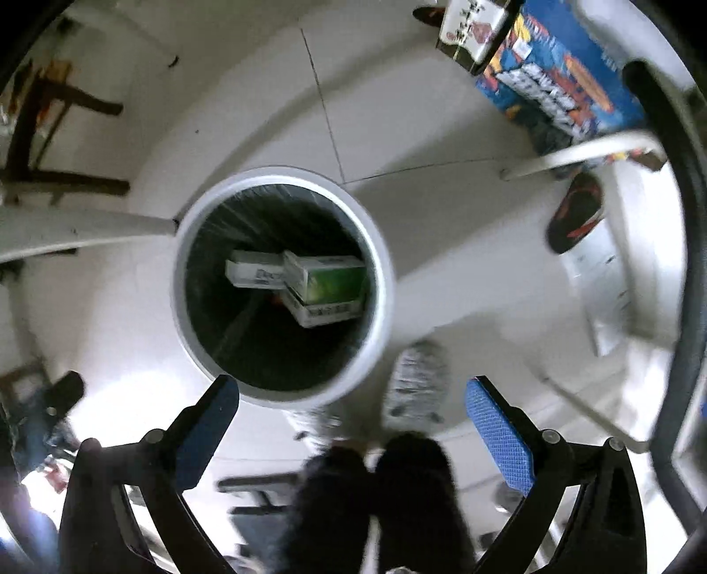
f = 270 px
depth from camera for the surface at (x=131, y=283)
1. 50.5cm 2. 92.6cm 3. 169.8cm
1

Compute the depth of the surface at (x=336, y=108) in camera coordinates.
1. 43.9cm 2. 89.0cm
1

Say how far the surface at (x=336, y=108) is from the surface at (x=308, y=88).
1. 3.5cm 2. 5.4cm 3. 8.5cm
3

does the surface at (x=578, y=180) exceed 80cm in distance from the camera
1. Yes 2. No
2

